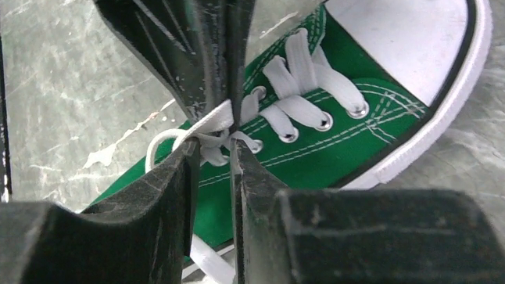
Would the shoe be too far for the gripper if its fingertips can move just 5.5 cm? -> Yes.
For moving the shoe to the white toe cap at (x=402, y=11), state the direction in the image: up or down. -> Up.
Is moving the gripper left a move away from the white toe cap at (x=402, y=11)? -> Yes.
